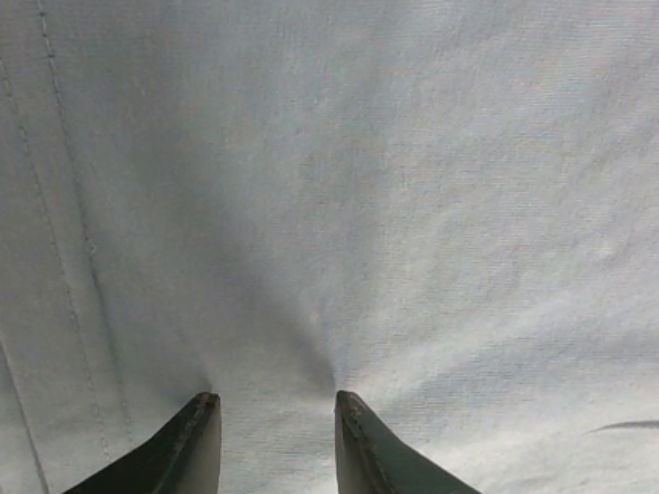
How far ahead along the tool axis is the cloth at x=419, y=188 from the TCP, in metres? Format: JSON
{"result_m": 0.025}
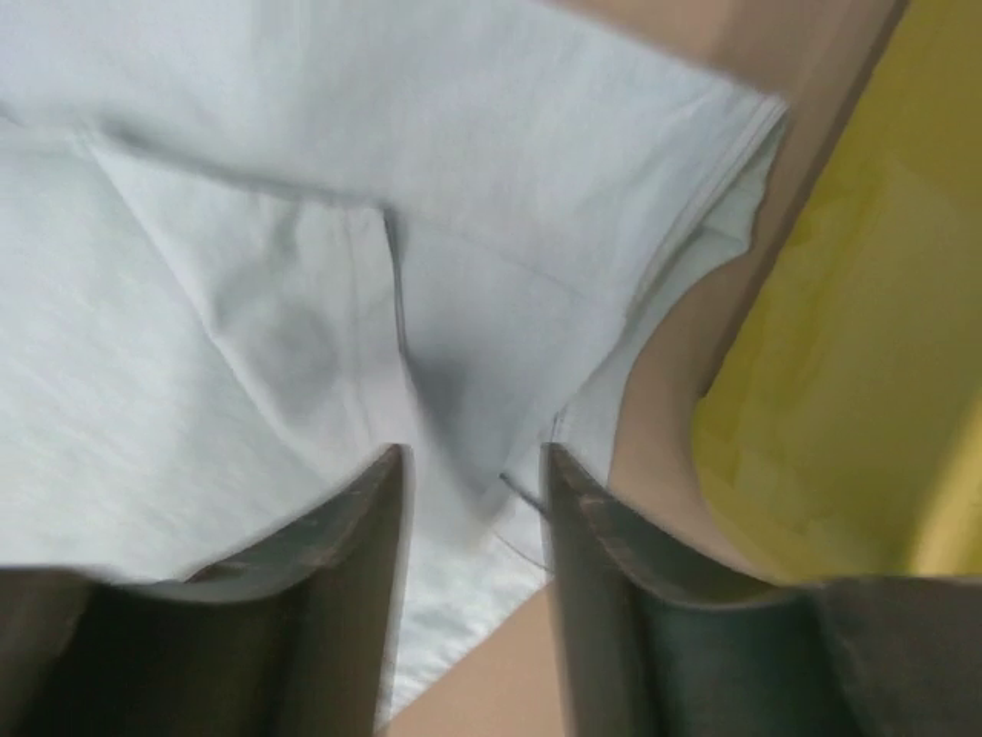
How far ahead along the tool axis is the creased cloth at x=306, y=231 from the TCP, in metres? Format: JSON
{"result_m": 0.132}
